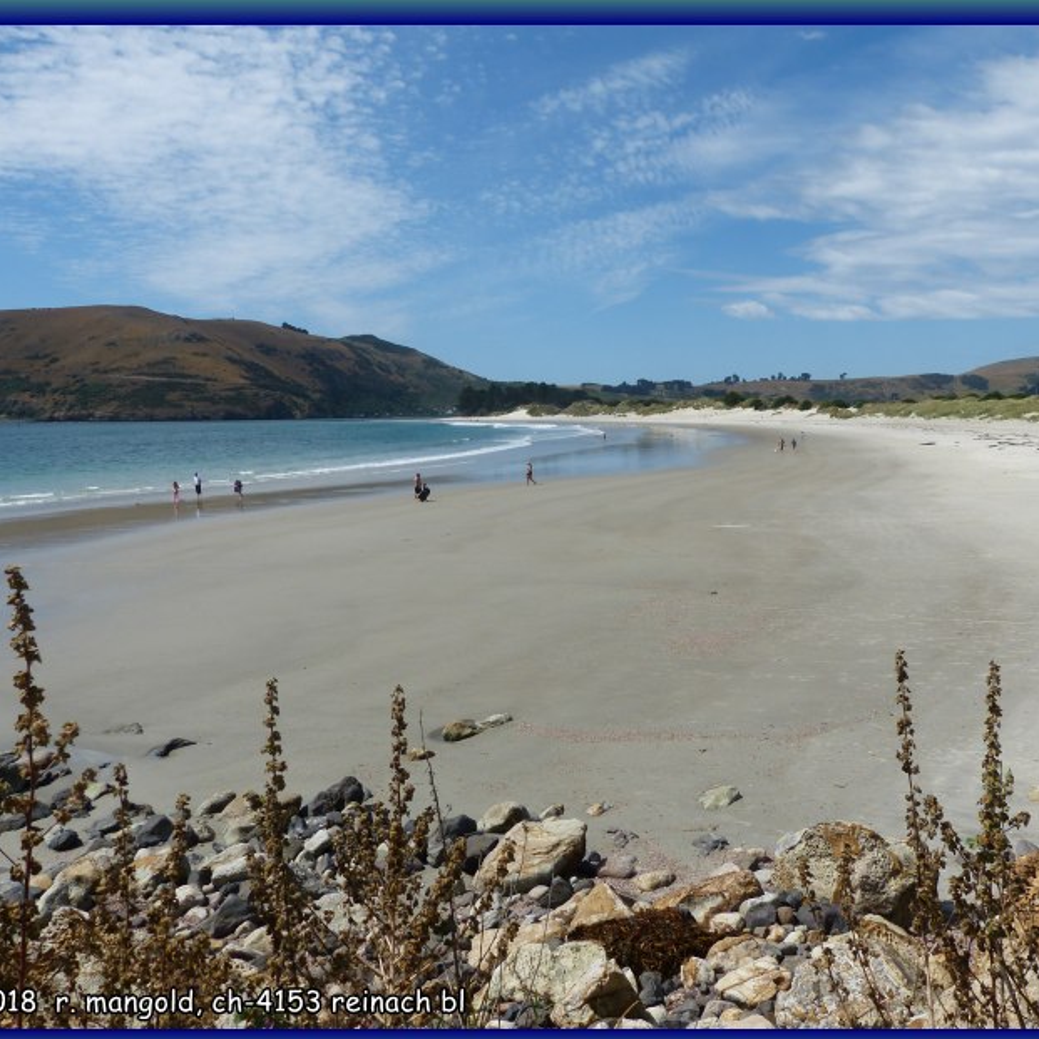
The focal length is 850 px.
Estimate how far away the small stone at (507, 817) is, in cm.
616.8
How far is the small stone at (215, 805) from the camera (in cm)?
668.8
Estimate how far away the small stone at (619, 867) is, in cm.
557.6
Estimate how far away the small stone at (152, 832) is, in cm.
627.0
